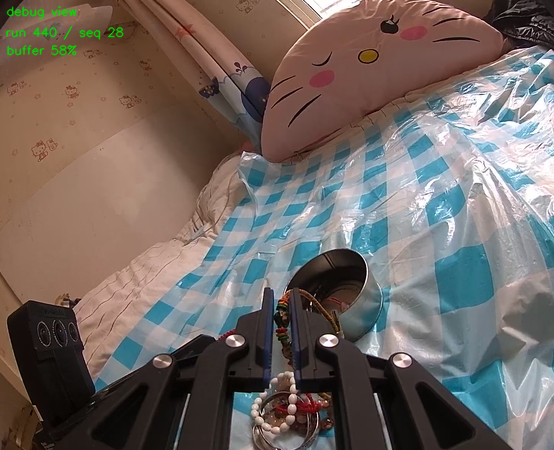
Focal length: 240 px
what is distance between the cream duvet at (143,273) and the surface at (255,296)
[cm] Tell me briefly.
About 37.7 cm.
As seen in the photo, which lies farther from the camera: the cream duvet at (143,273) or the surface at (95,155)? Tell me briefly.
The surface at (95,155), it's more distant.
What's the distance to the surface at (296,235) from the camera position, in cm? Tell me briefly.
Somewhere near 43.5 cm.
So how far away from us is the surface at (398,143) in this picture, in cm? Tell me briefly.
That's 47.2 cm.
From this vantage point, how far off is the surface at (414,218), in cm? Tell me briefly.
25.6 cm, roughly.
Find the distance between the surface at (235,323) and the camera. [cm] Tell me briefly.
Depth: 34.9 cm.
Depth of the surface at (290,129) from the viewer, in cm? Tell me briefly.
It's about 84.8 cm away.
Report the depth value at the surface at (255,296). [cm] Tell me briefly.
Somewhere near 36.7 cm.
